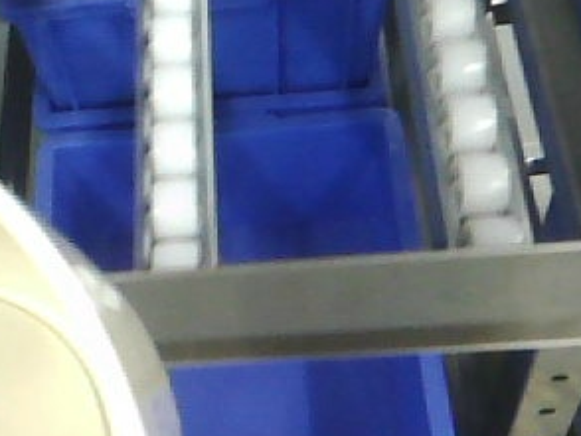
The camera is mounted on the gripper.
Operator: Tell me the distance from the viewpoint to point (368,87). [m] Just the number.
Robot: 0.954
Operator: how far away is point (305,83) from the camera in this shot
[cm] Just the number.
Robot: 94.5
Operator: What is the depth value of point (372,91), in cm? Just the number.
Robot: 95.7
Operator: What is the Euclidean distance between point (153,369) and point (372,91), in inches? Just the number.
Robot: 33.7
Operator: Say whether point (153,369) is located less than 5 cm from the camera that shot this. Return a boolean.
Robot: False
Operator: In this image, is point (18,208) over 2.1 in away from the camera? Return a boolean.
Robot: True
